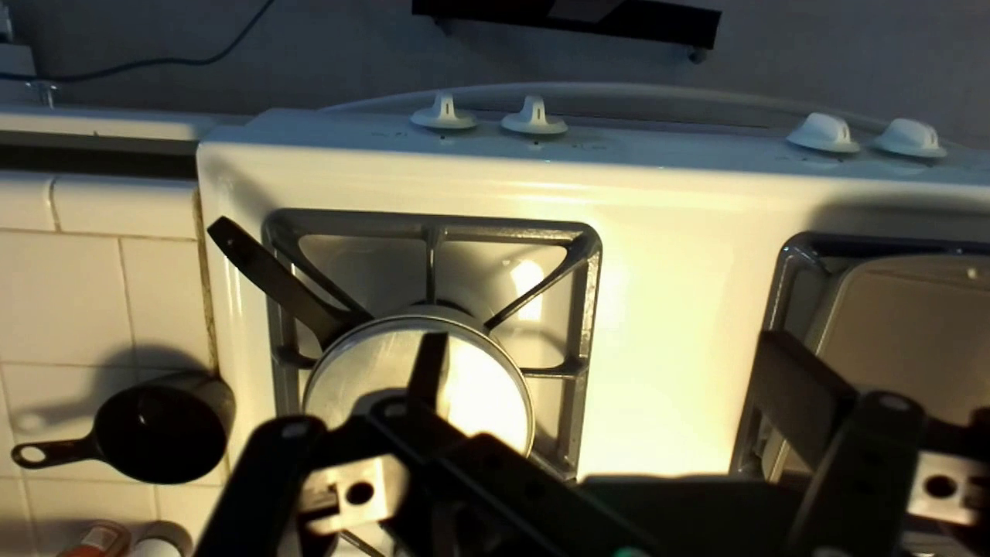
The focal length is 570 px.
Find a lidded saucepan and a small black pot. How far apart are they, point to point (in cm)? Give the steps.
Lidded saucepan: at (488, 387), depth ≈ 37.4 cm
Small black pot: at (163, 433), depth ≈ 46.8 cm
Difference in the image plane ≈ 27.5 cm
Depth difference = 46.8 - 37.4 = 9.4 cm
Distance = √(difference in the image plane² + depth difference²) = √(27.5² + 9.4²) = 29.1 cm
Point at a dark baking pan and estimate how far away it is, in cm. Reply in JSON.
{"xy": [912, 333], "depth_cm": 43.2}
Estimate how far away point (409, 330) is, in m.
0.366
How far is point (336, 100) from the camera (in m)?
1.330
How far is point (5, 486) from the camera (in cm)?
50.0
